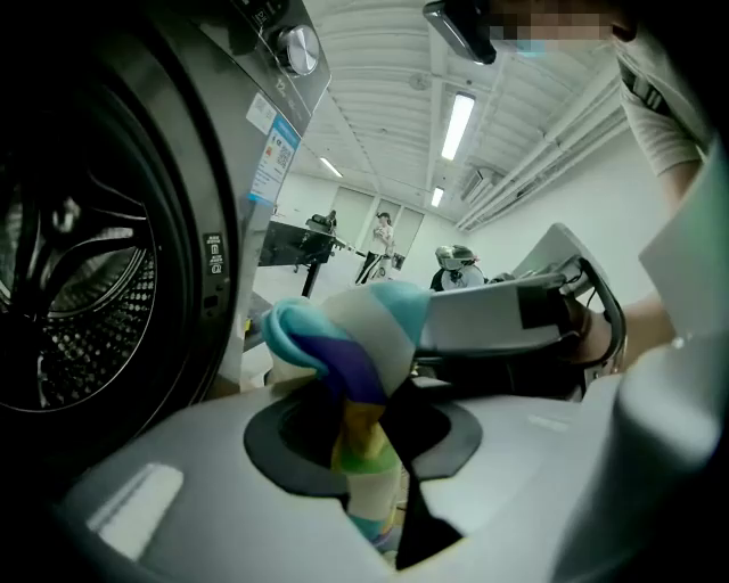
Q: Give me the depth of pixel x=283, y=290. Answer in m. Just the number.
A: 2.06
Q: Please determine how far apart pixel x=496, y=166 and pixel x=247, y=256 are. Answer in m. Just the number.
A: 3.44
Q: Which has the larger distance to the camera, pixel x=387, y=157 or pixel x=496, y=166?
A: pixel x=387, y=157
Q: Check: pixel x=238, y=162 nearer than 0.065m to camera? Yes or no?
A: no
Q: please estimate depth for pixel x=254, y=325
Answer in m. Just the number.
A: 0.74
